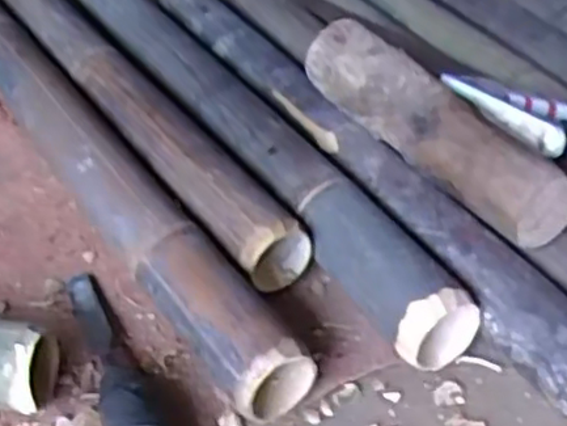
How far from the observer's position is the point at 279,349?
514mm

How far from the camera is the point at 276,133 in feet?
2.292

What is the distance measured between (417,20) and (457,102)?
28.2 cm

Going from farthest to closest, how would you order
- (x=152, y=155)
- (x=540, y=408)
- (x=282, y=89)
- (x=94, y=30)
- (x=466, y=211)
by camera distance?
1. (x=94, y=30)
2. (x=282, y=89)
3. (x=152, y=155)
4. (x=466, y=211)
5. (x=540, y=408)

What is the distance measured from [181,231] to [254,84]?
9.33 inches

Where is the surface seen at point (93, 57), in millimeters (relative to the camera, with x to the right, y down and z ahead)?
(-181, -148, 800)

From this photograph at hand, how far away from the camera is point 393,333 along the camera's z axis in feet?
1.853

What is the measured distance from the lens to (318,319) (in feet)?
2.008

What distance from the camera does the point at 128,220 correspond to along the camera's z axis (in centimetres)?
61.2

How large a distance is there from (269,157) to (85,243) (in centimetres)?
16.0

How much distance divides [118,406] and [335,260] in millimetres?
182

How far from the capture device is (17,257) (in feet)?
2.147

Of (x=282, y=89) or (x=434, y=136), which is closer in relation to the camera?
(x=434, y=136)

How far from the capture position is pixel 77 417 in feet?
1.768

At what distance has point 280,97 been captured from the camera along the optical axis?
0.769 metres

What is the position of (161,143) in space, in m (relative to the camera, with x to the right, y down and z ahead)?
(-0.100, -0.057, 0.693)

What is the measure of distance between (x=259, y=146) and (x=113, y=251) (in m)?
0.144

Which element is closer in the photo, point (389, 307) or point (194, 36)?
point (389, 307)

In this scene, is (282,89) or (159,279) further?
(282,89)

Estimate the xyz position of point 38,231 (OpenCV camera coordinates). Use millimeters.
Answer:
(-198, 15, 682)

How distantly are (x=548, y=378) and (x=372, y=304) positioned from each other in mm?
122

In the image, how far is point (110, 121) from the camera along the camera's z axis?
2.387ft

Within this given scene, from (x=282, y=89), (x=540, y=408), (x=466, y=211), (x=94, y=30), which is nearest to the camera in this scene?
(x=540, y=408)
